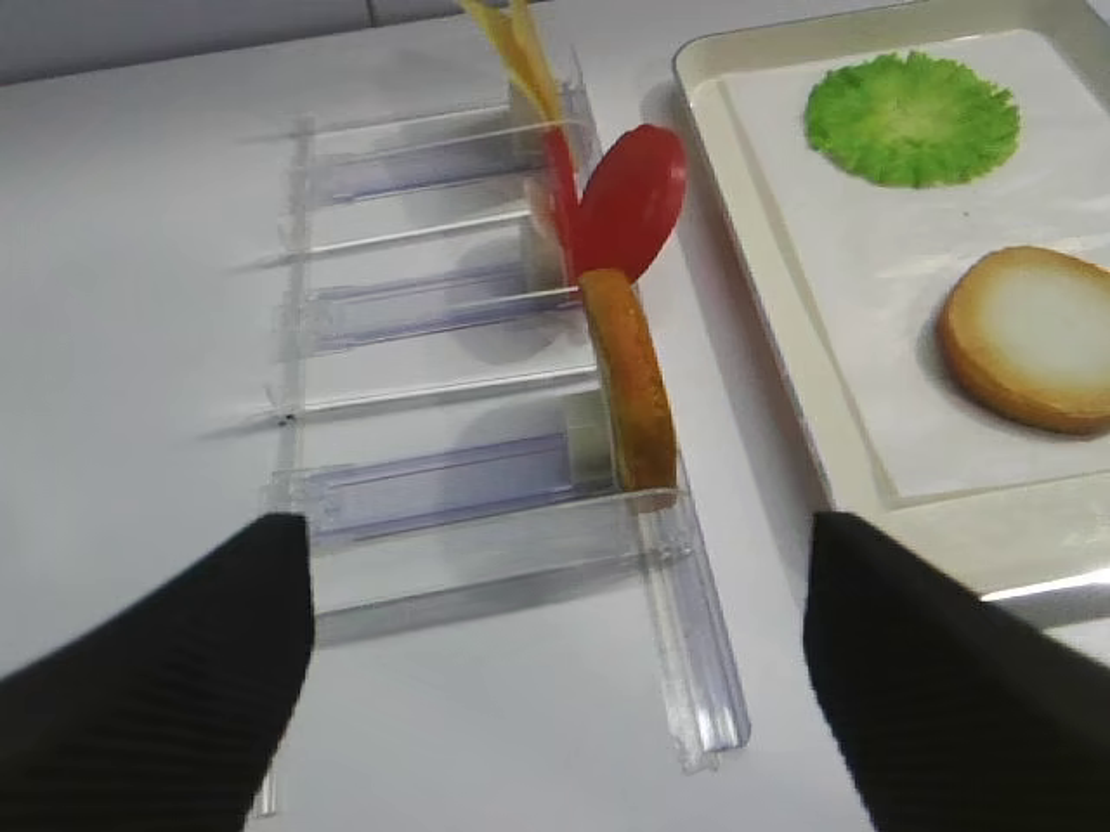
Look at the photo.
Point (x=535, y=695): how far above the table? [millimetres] It's 0 mm up.
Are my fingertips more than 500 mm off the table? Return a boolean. false
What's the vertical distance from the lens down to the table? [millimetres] It's 339 mm up.
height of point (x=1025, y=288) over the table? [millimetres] It's 18 mm up.
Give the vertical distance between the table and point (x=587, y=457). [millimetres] It's 24 mm up.
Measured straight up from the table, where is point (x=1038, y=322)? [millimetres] It's 18 mm up.
